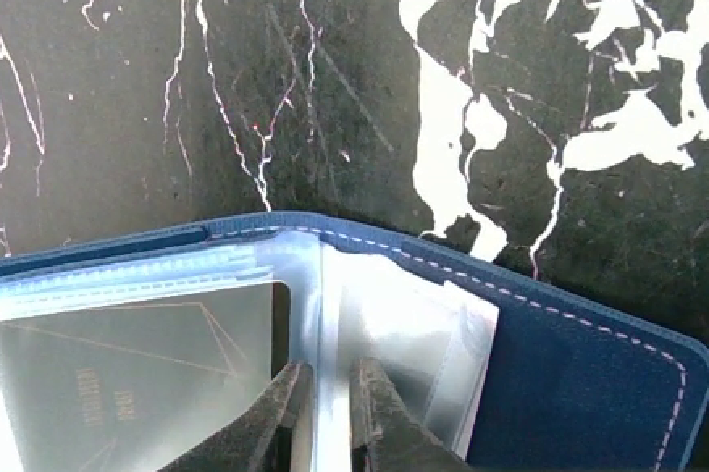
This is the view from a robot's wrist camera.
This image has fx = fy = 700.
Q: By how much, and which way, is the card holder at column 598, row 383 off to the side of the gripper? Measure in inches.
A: Right 1.9 inches.
